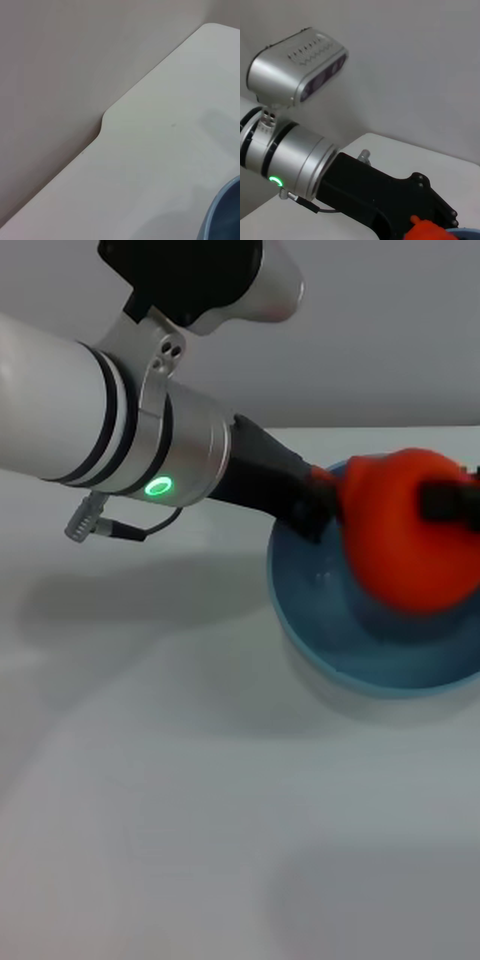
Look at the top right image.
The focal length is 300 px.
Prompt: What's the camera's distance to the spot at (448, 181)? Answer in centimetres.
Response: About 56.2 centimetres.

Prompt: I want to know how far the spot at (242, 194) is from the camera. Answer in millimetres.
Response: About 1404 millimetres.

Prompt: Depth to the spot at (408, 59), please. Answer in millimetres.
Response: About 566 millimetres.

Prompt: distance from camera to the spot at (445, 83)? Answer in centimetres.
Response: About 52.9 centimetres.

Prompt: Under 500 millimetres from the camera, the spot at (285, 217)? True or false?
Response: False.

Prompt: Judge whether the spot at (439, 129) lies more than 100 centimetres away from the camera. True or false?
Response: False.

